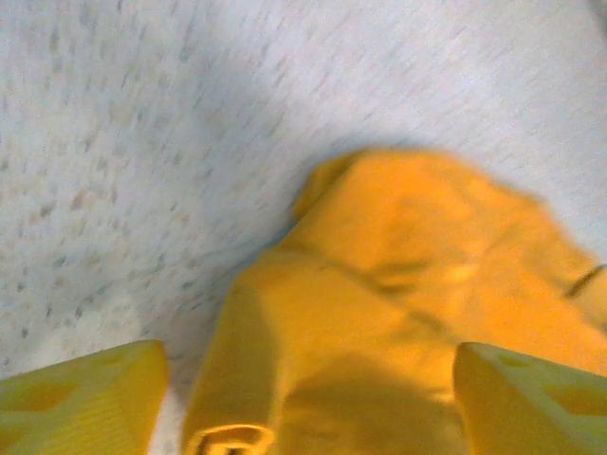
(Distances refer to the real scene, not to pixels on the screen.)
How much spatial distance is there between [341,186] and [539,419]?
4.86 inches

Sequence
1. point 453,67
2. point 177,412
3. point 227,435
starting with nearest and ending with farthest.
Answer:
point 227,435, point 177,412, point 453,67

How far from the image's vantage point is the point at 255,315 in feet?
0.403

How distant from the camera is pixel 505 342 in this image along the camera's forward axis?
24.2 cm

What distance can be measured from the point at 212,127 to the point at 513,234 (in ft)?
0.736

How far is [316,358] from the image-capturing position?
135 mm

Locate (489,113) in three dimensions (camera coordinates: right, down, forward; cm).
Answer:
(14.2, -8.6, 27.8)

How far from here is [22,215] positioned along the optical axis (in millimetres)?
117

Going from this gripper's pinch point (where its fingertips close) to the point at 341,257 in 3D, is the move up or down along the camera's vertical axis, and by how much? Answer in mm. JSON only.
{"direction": "up", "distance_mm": 21}

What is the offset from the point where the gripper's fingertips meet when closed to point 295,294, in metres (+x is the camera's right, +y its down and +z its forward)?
(-0.004, -0.010, 0.042)

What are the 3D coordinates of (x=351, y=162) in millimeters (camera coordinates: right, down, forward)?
(23, -31, 180)

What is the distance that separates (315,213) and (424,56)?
0.153 meters

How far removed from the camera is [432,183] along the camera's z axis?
0.196 m

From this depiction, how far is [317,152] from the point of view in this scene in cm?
18.5

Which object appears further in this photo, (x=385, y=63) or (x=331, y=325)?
(x=385, y=63)

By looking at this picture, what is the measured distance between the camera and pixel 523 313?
255 millimetres

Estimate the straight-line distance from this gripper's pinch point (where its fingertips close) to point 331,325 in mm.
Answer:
48

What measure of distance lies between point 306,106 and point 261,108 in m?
0.026

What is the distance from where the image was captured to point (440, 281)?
0.180 meters

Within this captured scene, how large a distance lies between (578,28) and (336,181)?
1.351 ft

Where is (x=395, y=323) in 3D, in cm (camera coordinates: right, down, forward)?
(3.8, 4.0, 15.3)

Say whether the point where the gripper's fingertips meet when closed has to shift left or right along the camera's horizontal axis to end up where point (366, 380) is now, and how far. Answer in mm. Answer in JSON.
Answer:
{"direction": "right", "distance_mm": 23}

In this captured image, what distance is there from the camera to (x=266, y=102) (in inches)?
6.78

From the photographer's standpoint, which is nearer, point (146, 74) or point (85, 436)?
point (85, 436)

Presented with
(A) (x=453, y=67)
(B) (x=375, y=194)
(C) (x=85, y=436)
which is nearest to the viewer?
(C) (x=85, y=436)

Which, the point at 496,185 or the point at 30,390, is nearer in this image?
the point at 30,390

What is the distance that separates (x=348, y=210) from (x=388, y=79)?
102 mm
